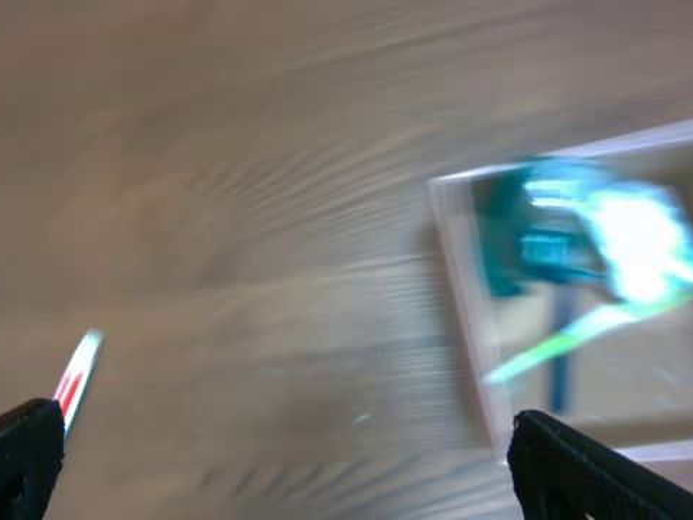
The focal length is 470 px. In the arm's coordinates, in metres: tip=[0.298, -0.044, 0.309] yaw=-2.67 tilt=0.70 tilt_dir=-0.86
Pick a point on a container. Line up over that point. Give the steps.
Container: pixel (644, 373)
Spot straight below the gripper: (356, 380)
Error right in the image ≈ 0.219 m
Error up in the image ≈ 0.007 m
Image right, in the arm's axes = (cos(yaw), sin(yaw)) = (cos(-2.67), sin(-2.67)) = (-0.891, -0.454)
Image up, in the arm's axes = (-sin(yaw), cos(yaw)) = (0.454, -0.891)
Move = error right · image right + error up · image up = 0.219 · (-0.891, -0.454) + 0.007 · (0.454, -0.891) = (-0.192, -0.106) m
New position = tip + move = (0.298, -0.044) + (-0.192, -0.106) = (0.106, -0.150) m
Length of the move = √((-0.192)² + (-0.106)²) = 0.219 m
Lined up before moving (within 0.02 m)? 0.219 ≥ 0.02, so no
